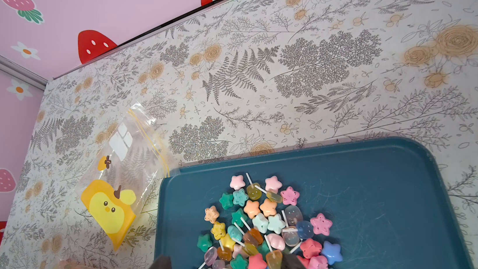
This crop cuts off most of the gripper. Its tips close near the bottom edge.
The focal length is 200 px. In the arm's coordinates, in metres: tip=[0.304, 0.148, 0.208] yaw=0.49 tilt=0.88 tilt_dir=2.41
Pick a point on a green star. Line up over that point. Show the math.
Green star: at (238, 263)
Going straight down, the gripper lands at: (278, 247)
Error right in the picture ~ -0.051 m
Error up in the picture ~ -0.018 m
Picture right, in the arm's axes = (cos(yaw), sin(yaw)) = (cos(0.49), sin(0.49)) = (0.882, 0.471)
Picture up, in the arm's axes = (-sin(yaw), cos(yaw)) = (-0.471, 0.882)
Move = error right * picture right + error up * picture up = -0.051 * (0.882, 0.471) + (-0.018) * (-0.471, 0.882) = (-0.037, -0.040) m
New position = tip + move = (0.304, 0.148) + (-0.037, -0.040) = (0.267, 0.108) m
Distance to move = sqrt((-0.037)**2 + (-0.040)**2) = 0.054 m
Lined up already (within 0.02 m)? 0.054 >= 0.02, so no
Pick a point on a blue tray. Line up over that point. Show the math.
Blue tray: at (372, 183)
Going straight down, the gripper lands at: (278, 247)
Error right in the picture ~ 0.117 m
Error up in the picture ~ 0.070 m
Picture right, in the arm's axes = (cos(yaw), sin(yaw)) = (cos(0.49), sin(0.49)) = (0.882, 0.471)
Picture up, in the arm's axes = (-sin(yaw), cos(yaw)) = (-0.471, 0.882)
Move = error right * picture right + error up * picture up = 0.117 * (0.882, 0.471) + 0.070 * (-0.471, 0.882) = (0.070, 0.117) m
New position = tip + move = (0.304, 0.148) + (0.070, 0.117) = (0.374, 0.265) m
Distance to move = sqrt(0.070**2 + 0.117**2) = 0.136 m
Lined up already (within 0.02 m)? 0.136 >= 0.02, so no
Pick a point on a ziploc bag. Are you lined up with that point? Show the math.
Ziploc bag: at (134, 159)
Going straight down, the gripper lands at: (278, 247)
Error right in the picture ~ -0.292 m
Error up in the picture ~ 0.151 m
Picture right, in the arm's axes = (cos(yaw), sin(yaw)) = (cos(0.49), sin(0.49)) = (0.882, 0.471)
Picture up, in the arm's axes = (-sin(yaw), cos(yaw)) = (-0.471, 0.882)
Move = error right * picture right + error up * picture up = -0.292 * (0.882, 0.471) + 0.151 * (-0.471, 0.882) = (-0.329, -0.004) m
New position = tip + move = (0.304, 0.148) + (-0.329, -0.004) = (-0.025, 0.144) m
Distance to move = sqrt((-0.329)**2 + (-0.004)**2) = 0.329 m
Lined up (within 0.02 m)? 0.329 >= 0.02, so no
